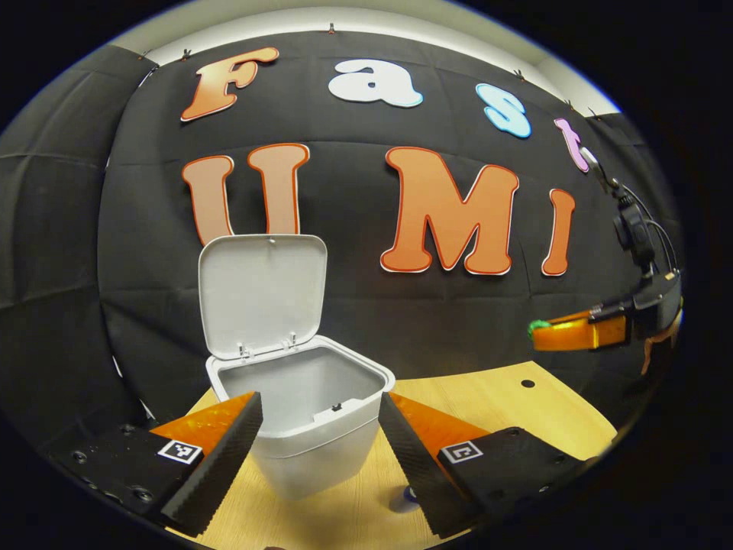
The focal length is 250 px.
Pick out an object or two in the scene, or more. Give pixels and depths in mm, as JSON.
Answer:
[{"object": "bin", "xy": [311, 428], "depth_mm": 193}, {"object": "desk", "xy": [502, 393], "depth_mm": 551}]

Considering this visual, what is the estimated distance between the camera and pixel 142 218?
1.387 feet

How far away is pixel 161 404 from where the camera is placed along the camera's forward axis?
20.36 inches

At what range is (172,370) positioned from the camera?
0.521 m

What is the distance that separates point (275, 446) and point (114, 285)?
26.42 inches

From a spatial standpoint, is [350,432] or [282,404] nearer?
[350,432]

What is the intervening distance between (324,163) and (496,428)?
80.6 centimetres

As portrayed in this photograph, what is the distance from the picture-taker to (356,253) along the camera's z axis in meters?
0.536

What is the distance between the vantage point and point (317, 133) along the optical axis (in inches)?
18.17

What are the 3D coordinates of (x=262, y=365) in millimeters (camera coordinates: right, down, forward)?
(-168, 173, 353)

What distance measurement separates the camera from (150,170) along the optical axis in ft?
1.328

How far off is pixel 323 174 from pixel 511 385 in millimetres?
836

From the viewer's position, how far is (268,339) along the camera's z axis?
0.365 metres

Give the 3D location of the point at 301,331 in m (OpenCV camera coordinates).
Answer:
(-0.114, 0.115, 0.411)

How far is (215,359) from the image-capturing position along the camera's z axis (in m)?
0.292

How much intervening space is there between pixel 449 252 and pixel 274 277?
1.320 feet

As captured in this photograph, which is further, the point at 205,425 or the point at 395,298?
the point at 395,298
